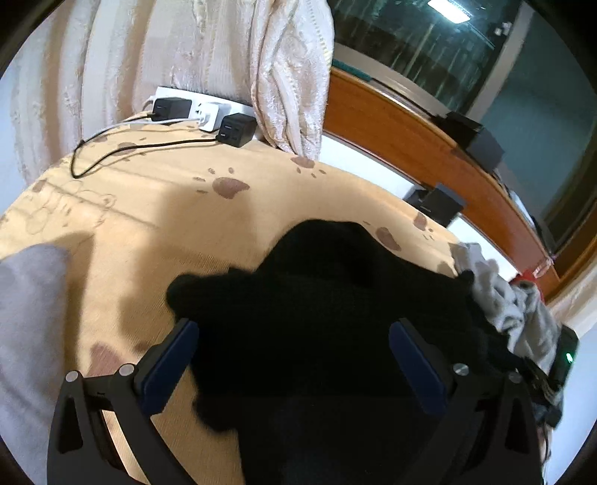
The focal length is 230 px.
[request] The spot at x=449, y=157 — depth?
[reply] 31.5 cm
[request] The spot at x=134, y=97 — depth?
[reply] 30.3 cm
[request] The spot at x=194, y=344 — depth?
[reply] 10.6 cm
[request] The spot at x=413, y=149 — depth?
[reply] 32.8 cm
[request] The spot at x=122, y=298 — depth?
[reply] 12.8 cm
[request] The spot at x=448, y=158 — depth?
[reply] 31.7 cm
